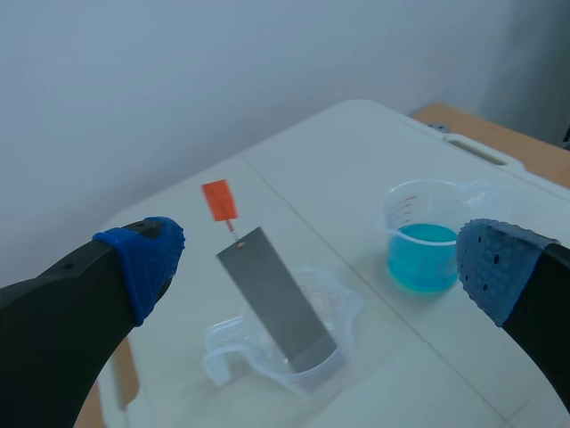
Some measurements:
Pixel (x=360, y=83) is at a depth of 86.3cm.
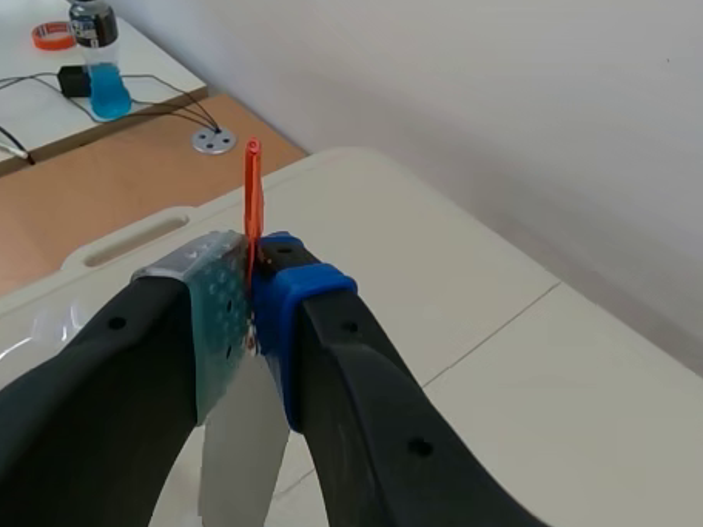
Pixel (x=649, y=271) is at a depth of 63.5cm.
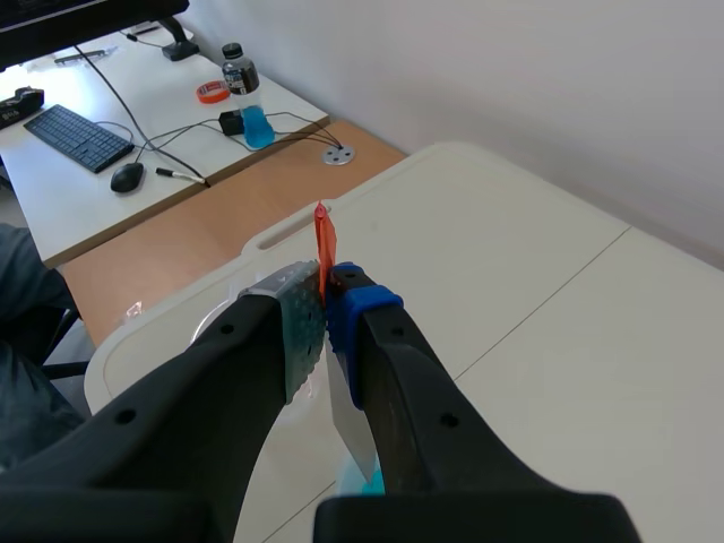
Pixel (x=393, y=410) is at a depth of 7.7cm.
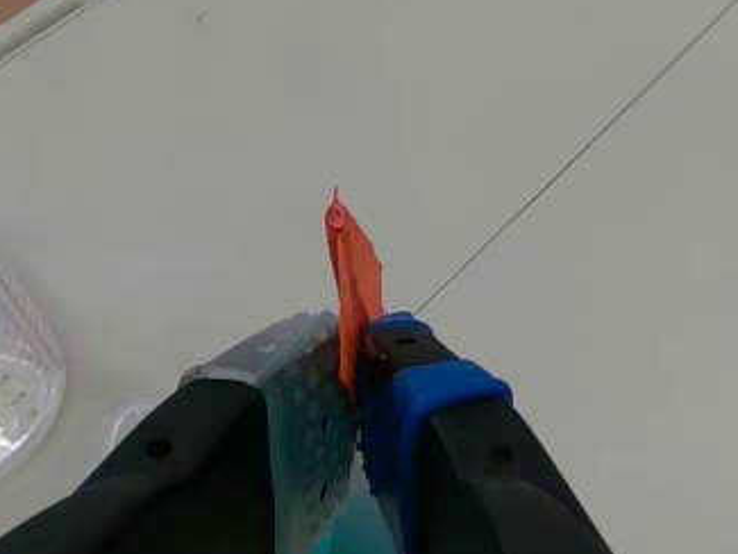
Pixel (x=151, y=477) is at a depth of 8.5cm.
